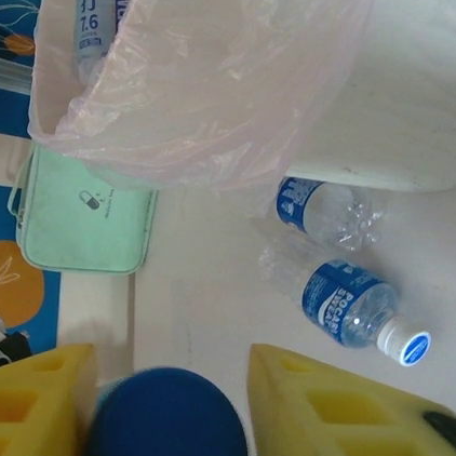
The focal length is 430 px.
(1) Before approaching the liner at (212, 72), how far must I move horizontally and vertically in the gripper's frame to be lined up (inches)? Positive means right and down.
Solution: (0.5, -1.9)
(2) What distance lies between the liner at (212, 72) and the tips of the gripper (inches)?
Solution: 4.0
